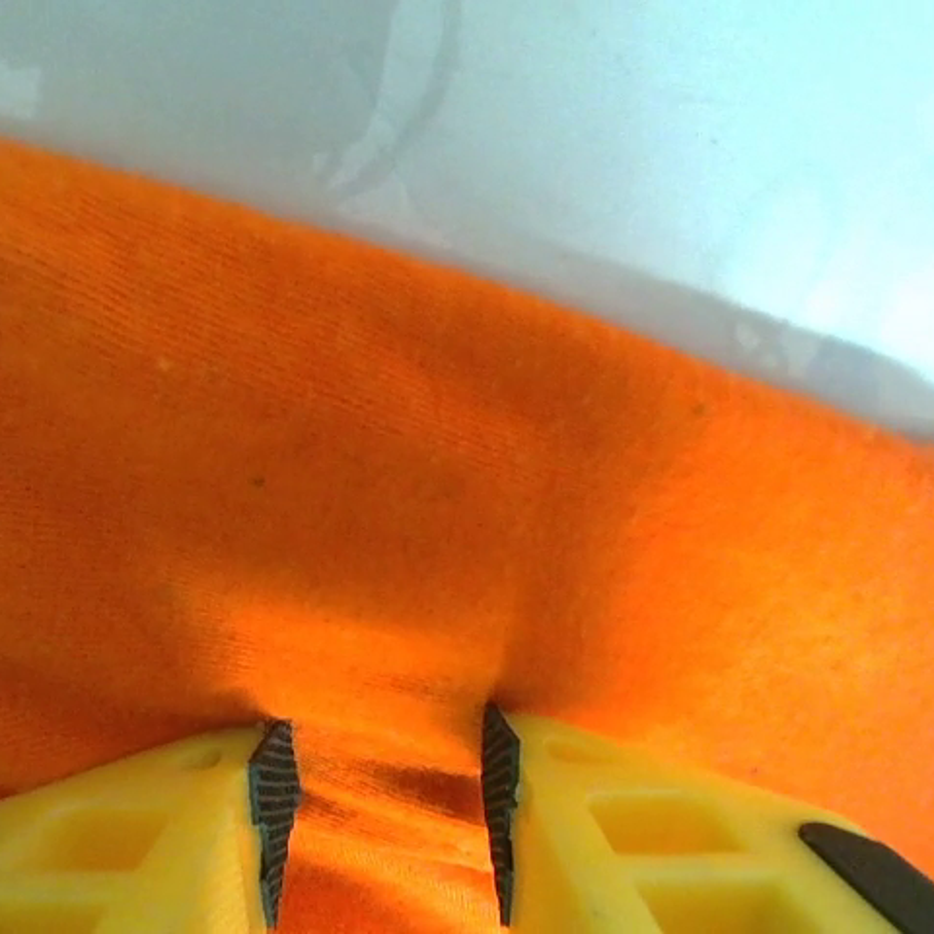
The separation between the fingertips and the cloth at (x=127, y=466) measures 4.7 centimeters.
